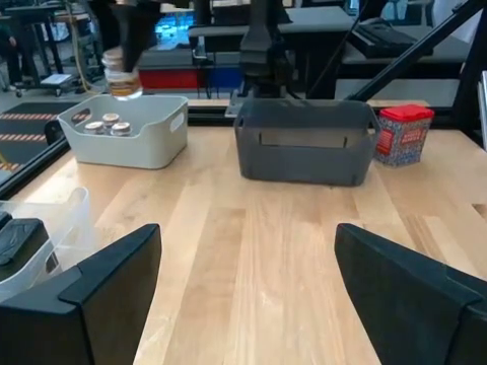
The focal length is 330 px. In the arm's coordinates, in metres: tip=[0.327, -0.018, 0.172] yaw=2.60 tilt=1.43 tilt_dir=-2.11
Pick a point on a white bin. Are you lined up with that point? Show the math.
White bin: pixel (155, 142)
Spot straight below the gripper: below the picture
Offset right in the picture ~ -0.106 m
Offset up in the picture ~ 0.390 m
Picture right, in the arm's axes = (cos(yaw), sin(yaw)) = (cos(2.60), sin(2.60)) = (-0.857, 0.516)
Picture up, in the arm's axes = (-sin(yaw), cos(yaw)) = (-0.516, -0.857)
Move = offset right * picture right + offset up * picture up = -0.106 * (-0.857, 0.516) + 0.390 * (-0.516, -0.857) = (-0.110, -0.389) m
Target = tip + move = (0.327, -0.018) + (-0.110, -0.389) = (0.217, -0.407) m
Length of the move = sqrt((-0.110)**2 + (-0.389)**2) = 0.404 m
Lined up (within 0.02 m)? 0.404 >= 0.02, so no
